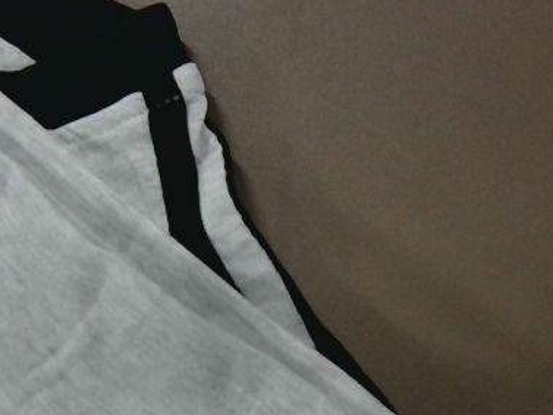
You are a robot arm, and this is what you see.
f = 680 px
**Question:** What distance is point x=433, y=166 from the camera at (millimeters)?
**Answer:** approximately 189 millimeters

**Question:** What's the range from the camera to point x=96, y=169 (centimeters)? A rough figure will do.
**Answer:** approximately 20 centimeters

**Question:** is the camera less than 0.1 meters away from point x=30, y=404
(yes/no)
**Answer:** no

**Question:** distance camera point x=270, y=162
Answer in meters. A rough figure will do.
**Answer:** approximately 0.20 meters

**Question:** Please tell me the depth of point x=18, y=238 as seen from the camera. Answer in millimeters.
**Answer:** approximately 198 millimeters

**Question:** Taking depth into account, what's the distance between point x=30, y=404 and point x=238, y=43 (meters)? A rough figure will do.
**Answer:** approximately 0.12 meters

